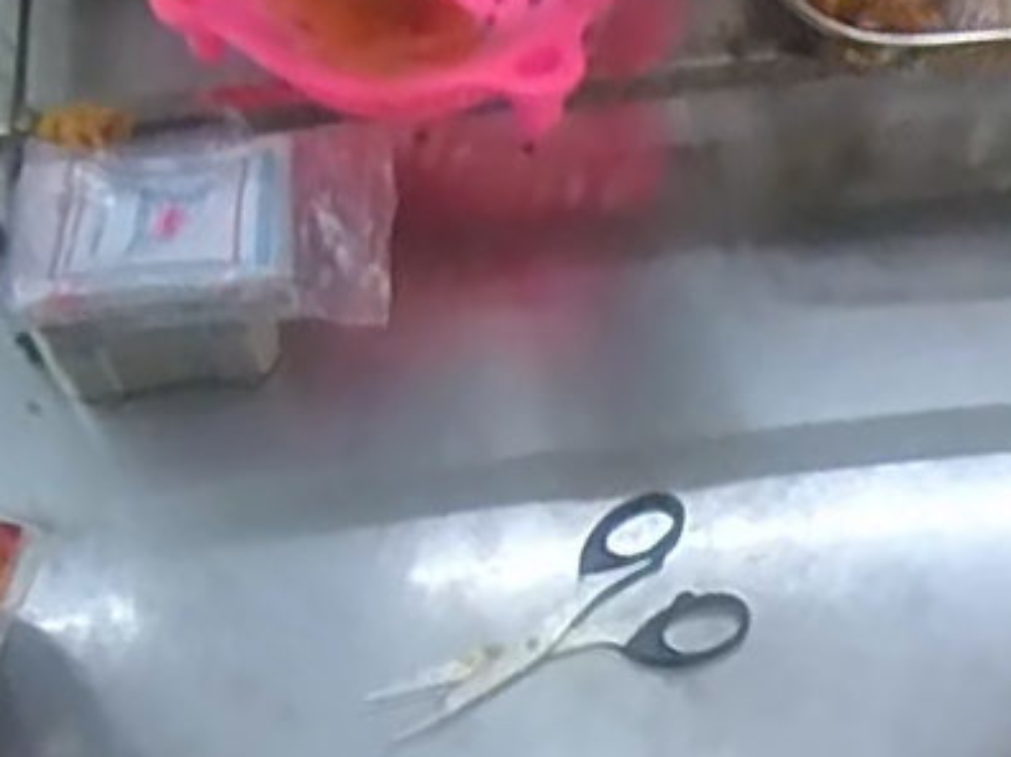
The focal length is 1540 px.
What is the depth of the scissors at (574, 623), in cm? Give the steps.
Opposite edges: (371, 703), (686, 507)
Physical size parallel to the image plane ≈ 14.9 cm
Apparent size = √((686 − 371)² + (703 − 507)²) = 371 px
Distance from the camera = focal length × physical size / apparent size = 1540 × 14.9 / 371 = 61.8 cm
